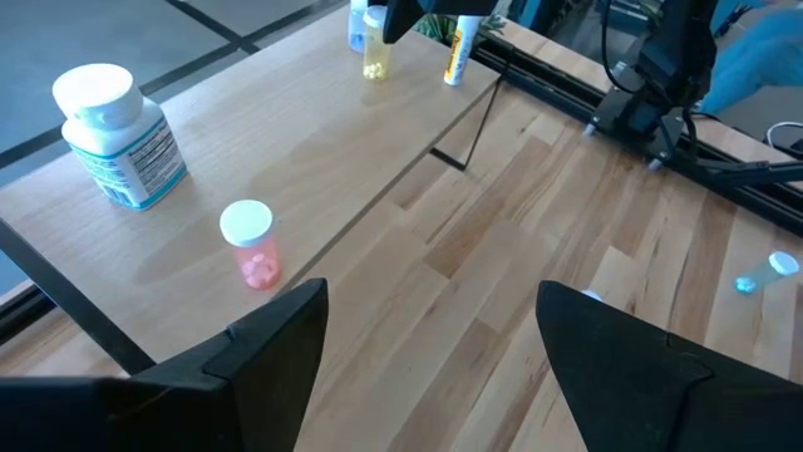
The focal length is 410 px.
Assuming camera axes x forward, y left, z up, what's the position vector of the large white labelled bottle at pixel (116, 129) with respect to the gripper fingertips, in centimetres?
(12.1, 17.5, 7.6)

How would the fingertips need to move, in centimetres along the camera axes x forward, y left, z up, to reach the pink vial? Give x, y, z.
(10.2, 9.2, 2.5)

